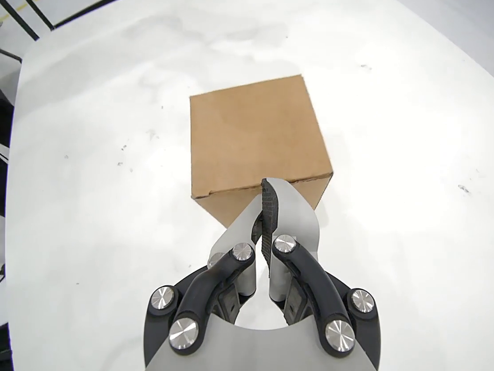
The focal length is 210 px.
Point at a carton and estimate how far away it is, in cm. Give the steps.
Location: (257, 139)
Edges: (191, 164), (323, 138)
Apparent span = √((323 - 191)² + (164 - 138)²) = 135 px
Actual span ≈ 8.1 cm
Depth = focal length × actual span / apparent span = 210 × 8.1 / 135 = 12.6 cm
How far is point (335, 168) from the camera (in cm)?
20.8
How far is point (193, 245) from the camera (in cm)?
19.3
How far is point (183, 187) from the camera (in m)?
0.216
